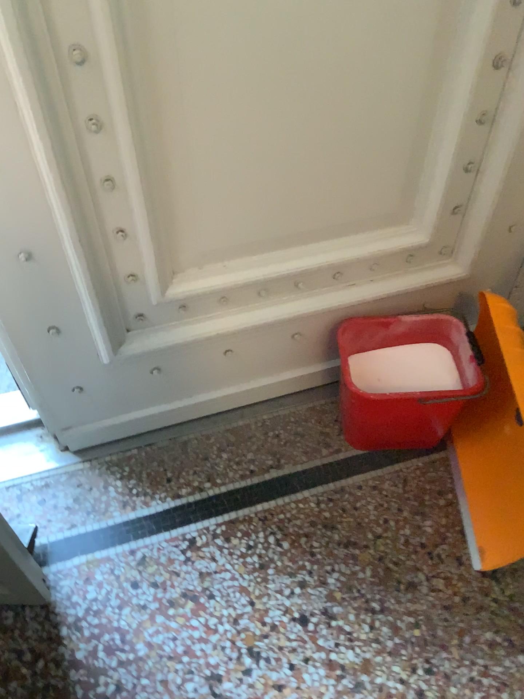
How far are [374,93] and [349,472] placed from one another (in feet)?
2.78

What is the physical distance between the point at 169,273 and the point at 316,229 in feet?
1.05

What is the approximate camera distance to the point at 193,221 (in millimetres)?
1096

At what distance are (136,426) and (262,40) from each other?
3.06 feet

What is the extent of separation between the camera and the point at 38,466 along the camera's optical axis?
1.40 m

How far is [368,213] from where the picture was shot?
1213 mm

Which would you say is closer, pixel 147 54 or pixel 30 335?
pixel 147 54

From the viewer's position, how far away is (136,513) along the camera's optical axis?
133 centimetres

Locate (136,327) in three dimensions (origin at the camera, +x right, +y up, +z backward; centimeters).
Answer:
(-26, 3, -123)

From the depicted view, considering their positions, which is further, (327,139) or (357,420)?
(357,420)

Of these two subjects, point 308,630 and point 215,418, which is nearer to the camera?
point 308,630

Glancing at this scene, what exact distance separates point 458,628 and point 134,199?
3.40ft

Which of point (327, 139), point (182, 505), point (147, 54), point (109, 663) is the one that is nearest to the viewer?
point (147, 54)

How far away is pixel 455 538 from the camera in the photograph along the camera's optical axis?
50.5 inches

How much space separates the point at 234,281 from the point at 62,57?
530 millimetres

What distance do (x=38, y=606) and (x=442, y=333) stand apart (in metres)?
1.08

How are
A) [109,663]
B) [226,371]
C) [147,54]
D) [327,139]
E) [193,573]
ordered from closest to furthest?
[147,54], [327,139], [109,663], [193,573], [226,371]

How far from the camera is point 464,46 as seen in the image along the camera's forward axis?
98 centimetres

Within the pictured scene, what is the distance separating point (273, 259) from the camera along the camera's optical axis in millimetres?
1213

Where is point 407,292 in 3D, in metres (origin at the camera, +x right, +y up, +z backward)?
(0.36, 0.12, -1.41)

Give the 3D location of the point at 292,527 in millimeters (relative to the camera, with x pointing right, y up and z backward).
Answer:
(70, -417, -1310)

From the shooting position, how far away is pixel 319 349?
1.48 metres

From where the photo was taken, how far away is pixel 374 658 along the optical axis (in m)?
1.13
